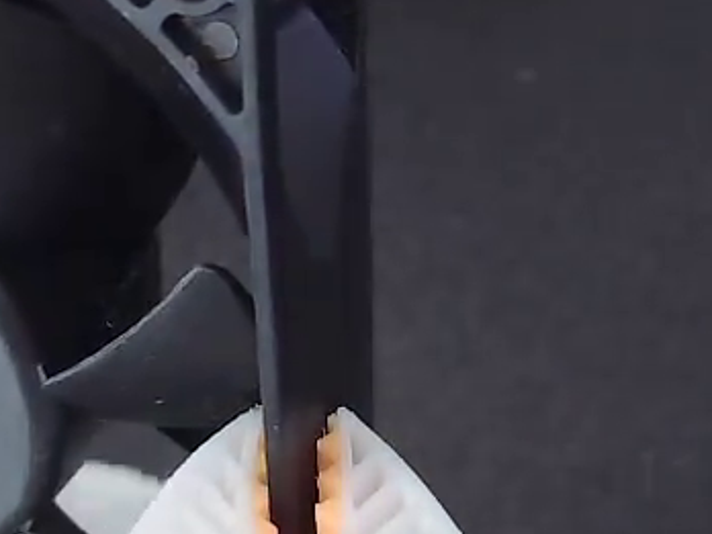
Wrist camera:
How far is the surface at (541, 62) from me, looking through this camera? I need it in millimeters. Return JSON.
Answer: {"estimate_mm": 282}
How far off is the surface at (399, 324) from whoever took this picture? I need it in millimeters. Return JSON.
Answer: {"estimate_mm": 309}
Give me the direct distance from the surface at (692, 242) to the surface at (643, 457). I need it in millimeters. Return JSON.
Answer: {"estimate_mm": 60}
